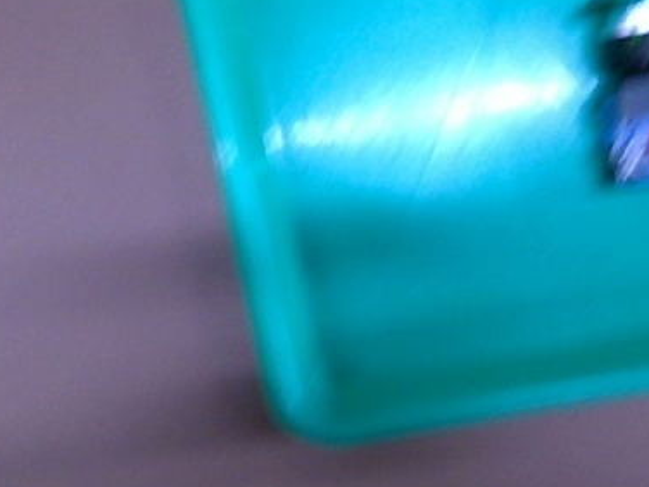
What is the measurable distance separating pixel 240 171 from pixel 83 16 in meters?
0.10

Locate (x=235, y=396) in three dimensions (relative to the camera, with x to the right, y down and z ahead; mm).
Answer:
(-43, 74, 319)

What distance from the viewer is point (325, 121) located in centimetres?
30.2

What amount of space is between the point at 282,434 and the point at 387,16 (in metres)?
0.20

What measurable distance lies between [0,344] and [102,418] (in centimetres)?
6.2

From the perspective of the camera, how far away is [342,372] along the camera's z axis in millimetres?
311

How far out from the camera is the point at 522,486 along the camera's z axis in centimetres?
30.9

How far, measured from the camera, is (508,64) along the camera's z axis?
29.2 cm

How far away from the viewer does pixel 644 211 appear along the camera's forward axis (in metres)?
0.29

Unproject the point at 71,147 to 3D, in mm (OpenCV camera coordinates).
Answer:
(-117, -44, 315)

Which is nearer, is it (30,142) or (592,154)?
(592,154)

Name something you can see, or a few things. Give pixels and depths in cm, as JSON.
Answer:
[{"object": "green tray", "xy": [302, 389], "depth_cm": 29.8}]

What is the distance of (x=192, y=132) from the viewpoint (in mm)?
308

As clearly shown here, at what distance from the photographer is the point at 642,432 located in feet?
0.98

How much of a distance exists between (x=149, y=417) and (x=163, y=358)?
0.102 ft

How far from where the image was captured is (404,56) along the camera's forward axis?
0.30 metres

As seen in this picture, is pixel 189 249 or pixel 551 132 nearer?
pixel 551 132
